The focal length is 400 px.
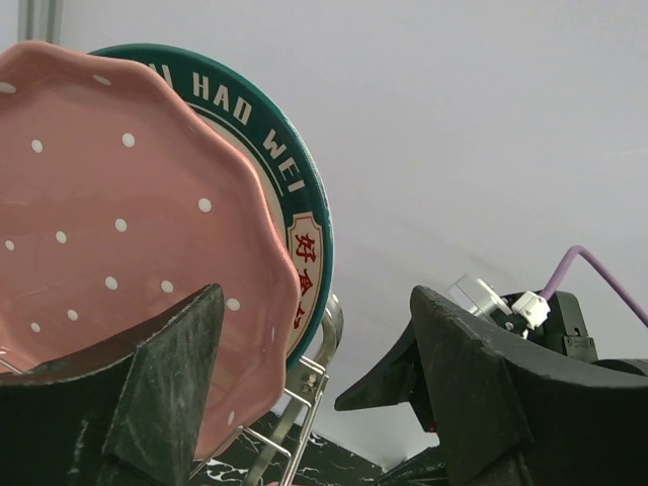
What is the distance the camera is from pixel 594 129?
1.384 ft

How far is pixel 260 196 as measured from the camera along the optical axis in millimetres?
152

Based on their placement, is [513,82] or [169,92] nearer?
[169,92]

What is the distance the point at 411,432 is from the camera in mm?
657

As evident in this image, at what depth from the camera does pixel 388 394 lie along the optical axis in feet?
1.235

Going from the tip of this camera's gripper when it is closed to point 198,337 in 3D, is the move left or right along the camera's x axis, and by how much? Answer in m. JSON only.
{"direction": "left", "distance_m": 0.036}

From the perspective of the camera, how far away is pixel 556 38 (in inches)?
15.45

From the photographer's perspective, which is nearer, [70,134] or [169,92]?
[169,92]

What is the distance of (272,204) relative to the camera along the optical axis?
21.8 cm

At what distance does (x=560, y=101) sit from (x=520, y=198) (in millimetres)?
111

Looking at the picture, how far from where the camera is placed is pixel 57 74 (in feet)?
0.518

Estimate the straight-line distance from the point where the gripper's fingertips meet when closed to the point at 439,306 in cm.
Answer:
4.6

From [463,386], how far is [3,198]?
0.221 m

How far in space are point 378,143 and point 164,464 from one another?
428mm

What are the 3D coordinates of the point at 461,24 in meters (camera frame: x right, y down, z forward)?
(0.140, -0.229, 0.404)

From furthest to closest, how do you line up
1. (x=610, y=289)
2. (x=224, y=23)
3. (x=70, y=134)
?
1. (x=610, y=289)
2. (x=224, y=23)
3. (x=70, y=134)

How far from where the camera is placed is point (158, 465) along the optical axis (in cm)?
9.1

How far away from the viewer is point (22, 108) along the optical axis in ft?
0.564

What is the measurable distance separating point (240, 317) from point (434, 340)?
9.4 cm

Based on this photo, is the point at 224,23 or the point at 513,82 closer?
the point at 513,82

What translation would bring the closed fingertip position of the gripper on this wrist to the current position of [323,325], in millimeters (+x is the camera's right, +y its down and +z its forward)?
(1, 29, 93)

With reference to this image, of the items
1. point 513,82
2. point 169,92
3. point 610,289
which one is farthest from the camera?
point 610,289

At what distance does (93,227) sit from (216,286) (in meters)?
0.086

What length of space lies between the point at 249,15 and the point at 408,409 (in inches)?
23.70

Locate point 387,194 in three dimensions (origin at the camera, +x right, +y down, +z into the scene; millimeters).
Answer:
(77, -65, 494)

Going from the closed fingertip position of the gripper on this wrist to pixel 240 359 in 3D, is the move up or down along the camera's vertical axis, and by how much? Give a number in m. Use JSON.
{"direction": "down", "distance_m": 0.034}

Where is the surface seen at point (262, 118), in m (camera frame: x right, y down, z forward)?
(-0.032, -0.064, 0.199)
